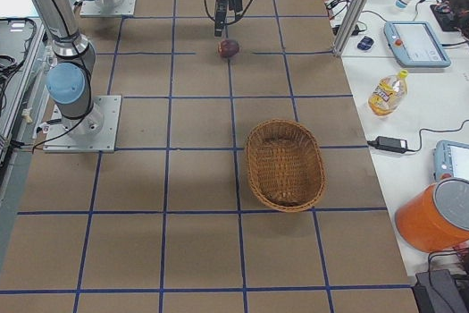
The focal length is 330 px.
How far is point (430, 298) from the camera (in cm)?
92.6
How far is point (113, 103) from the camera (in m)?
1.273
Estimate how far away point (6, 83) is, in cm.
220.7
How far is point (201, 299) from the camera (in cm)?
93.4
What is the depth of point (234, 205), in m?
1.075
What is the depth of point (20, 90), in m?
2.189
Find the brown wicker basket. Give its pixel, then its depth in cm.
(286, 164), 112.2 cm
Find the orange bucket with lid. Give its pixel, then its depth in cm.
(444, 215), 92.0 cm
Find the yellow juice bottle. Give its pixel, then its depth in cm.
(386, 97), 126.9 cm
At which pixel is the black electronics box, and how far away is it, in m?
(441, 304), 0.918 m
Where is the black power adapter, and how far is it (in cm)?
(399, 146), 125.5 cm
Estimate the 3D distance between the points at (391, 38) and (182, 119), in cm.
108.7
